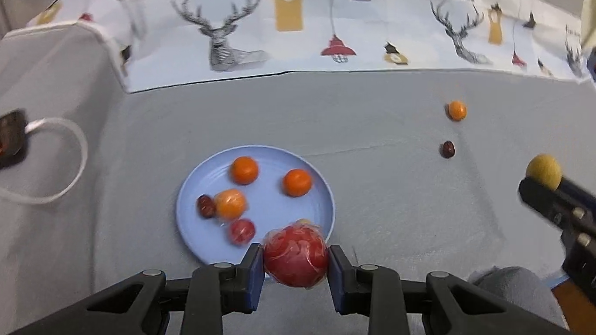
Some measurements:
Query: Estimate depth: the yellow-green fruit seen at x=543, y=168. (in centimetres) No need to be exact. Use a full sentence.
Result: The yellow-green fruit seen at x=543, y=168 lies at roughly 17 centimeters from the camera.
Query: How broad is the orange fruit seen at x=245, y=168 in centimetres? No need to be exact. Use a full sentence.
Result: From the image, the width of the orange fruit seen at x=245, y=168 is estimated at 4 centimeters.
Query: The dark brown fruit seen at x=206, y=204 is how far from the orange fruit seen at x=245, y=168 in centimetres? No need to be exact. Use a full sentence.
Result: Measured in 3D, the distance from the orange fruit seen at x=245, y=168 to the dark brown fruit seen at x=206, y=204 is 7 centimeters.
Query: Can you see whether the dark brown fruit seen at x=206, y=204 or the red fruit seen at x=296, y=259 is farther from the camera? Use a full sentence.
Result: Comparing how far the dark brown fruit seen at x=206, y=204 and the red fruit seen at x=296, y=259 are from the camera, the farther is the dark brown fruit.
